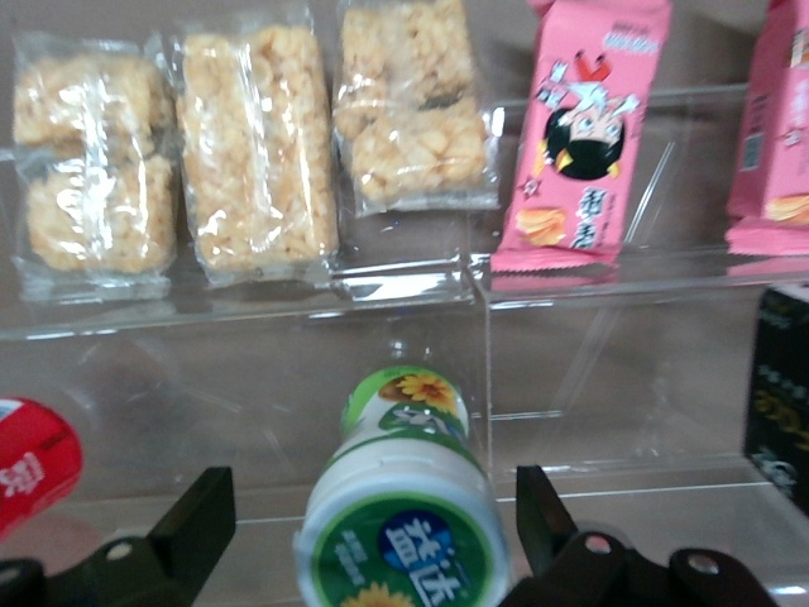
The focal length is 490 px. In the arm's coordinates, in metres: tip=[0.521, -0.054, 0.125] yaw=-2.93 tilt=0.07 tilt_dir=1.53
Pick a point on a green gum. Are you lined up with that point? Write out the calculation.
Green gum: pixel (401, 506)
Where the gripper would land: (379, 471)
Offset right in the image: about 0.009 m
Offset up in the image: about 0.011 m (measured in the arm's xy plane; from this camera angle, the point appears below the landing spot)
Image right, in the arm's axes = (cos(yaw), sin(yaw)) = (cos(-2.93), sin(-2.93)) = (-0.978, -0.210)
Image up, in the arm's axes = (-sin(yaw), cos(yaw)) = (0.210, -0.978)
Move = offset right * image right + offset up * image up = 0.009 * (-0.978, -0.210) + 0.011 * (0.210, -0.978) = (-0.006, -0.013) m
Goal = tip + move = (0.521, -0.054) + (-0.006, -0.013) = (0.515, -0.067) m
Distance to move = sqrt((-0.006)^2 + (-0.013)^2) = 0.014 m
Lined up (within 0.02 m)? 0.014 < 0.02, so yes
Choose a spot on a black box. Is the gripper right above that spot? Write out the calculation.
Black box: pixel (784, 380)
Where the gripper would land: (379, 471)
Offset right in the image: about 0.142 m
Offset up in the image: about 0.021 m
Image right, in the arm's axes = (cos(yaw), sin(yaw)) = (cos(-2.93), sin(-2.93)) = (-0.978, -0.210)
Image up, in the arm's axes = (-sin(yaw), cos(yaw)) = (0.210, -0.978)
Move = offset right * image right + offset up * image up = 0.142 * (-0.978, -0.210) + 0.021 * (0.210, -0.978) = (-0.134, -0.050) m
Goal = tip + move = (0.521, -0.054) + (-0.134, -0.050) = (0.387, -0.104) m
Distance to move = sqrt((-0.134)^2 + (-0.050)^2) = 0.143 m
Lined up (within 0.02 m)? 0.143 >= 0.02, so no
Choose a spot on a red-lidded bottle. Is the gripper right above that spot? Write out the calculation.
Red-lidded bottle: pixel (29, 465)
Where the gripper would land: (379, 471)
Offset right in the image: about -0.132 m
Offset up in the image: about -0.008 m
Image right, in the arm's axes = (cos(yaw), sin(yaw)) = (cos(-2.93), sin(-2.93)) = (-0.978, -0.210)
Image up, in the arm's axes = (-sin(yaw), cos(yaw)) = (0.210, -0.978)
Move = offset right * image right + offset up * image up = -0.132 * (-0.978, -0.210) + (-0.008) * (0.210, -0.978) = (0.127, 0.036) m
Goal = tip + move = (0.521, -0.054) + (0.127, 0.036) = (0.648, -0.018) m
Distance to move = sqrt(0.127^2 + 0.036^2) = 0.132 m
Lined up (within 0.02 m)? 0.132 >= 0.02, so no
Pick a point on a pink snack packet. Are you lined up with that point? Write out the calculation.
Pink snack packet: pixel (577, 128)
Where the gripper would land: (379, 471)
Offset right in the image: about 0.079 m
Offset up in the image: about 0.113 m
Image right, in the arm's axes = (cos(yaw), sin(yaw)) = (cos(-2.93), sin(-2.93)) = (-0.978, -0.210)
Image up, in the arm's axes = (-sin(yaw), cos(yaw)) = (0.210, -0.978)
Move = offset right * image right + offset up * image up = 0.079 * (-0.978, -0.210) + 0.113 * (0.210, -0.978) = (-0.054, -0.127) m
Goal = tip + move = (0.521, -0.054) + (-0.054, -0.127) = (0.467, -0.181) m
Distance to move = sqrt((-0.054)^2 + (-0.127)^2) = 0.138 m
Lined up (within 0.02 m)? 0.138 >= 0.02, so no
